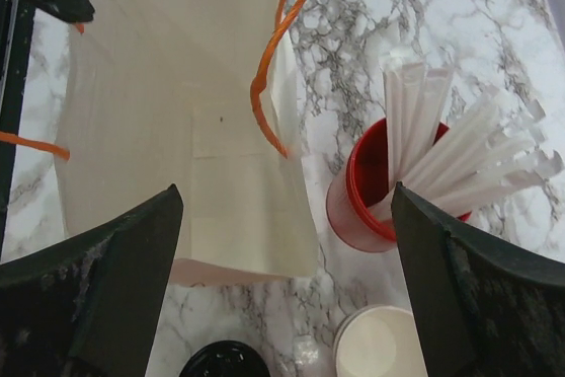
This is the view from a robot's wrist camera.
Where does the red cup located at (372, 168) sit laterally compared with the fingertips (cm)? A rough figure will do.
8 cm to the right
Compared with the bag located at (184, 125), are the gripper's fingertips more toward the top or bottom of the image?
bottom
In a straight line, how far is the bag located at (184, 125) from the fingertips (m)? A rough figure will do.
0.32 m
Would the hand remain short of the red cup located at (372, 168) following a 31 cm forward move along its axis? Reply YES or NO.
NO
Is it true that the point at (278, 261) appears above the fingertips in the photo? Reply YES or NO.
NO
